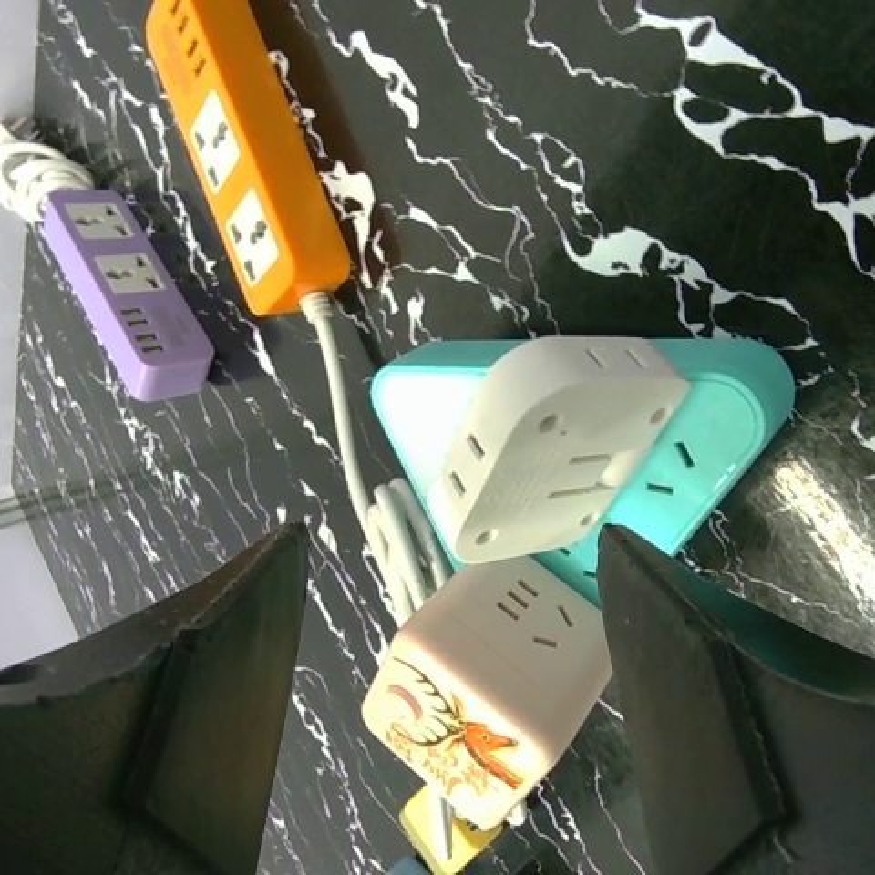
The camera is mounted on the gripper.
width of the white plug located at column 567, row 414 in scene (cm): 7
